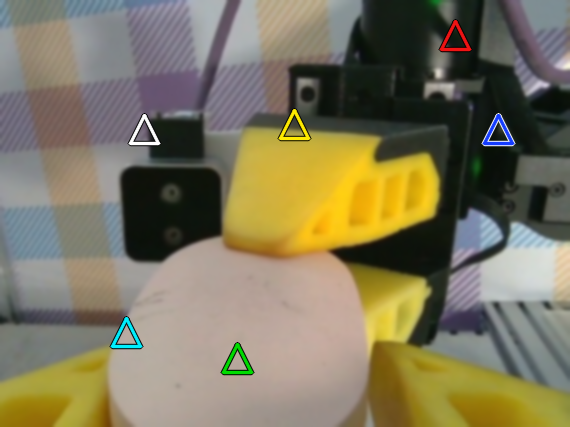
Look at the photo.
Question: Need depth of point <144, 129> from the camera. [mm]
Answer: ~636 mm

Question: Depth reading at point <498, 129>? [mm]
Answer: ~222 mm

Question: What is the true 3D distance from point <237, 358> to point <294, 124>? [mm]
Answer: ~67 mm

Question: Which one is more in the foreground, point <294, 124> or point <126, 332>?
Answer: point <126, 332>

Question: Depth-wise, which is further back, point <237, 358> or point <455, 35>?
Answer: point <455, 35>

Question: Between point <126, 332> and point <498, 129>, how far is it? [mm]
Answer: ~204 mm

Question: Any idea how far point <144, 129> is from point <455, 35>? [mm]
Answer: ~514 mm

